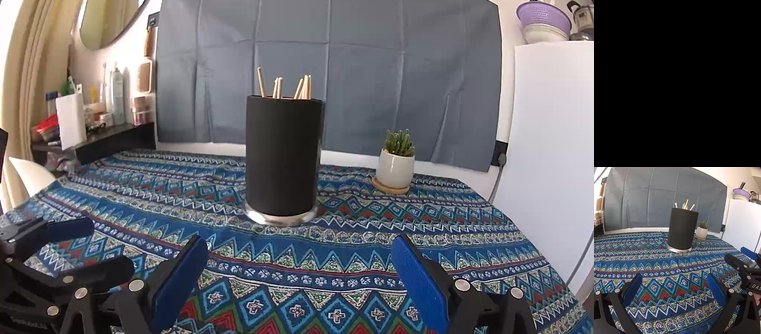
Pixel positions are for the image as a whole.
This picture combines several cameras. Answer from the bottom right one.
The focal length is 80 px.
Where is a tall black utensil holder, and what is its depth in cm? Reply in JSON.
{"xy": [682, 231], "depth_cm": 27.7}
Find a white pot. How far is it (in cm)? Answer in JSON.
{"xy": [702, 231], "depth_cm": 47.6}
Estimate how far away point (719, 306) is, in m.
0.121
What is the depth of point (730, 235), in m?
0.735
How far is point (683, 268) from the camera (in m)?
0.230
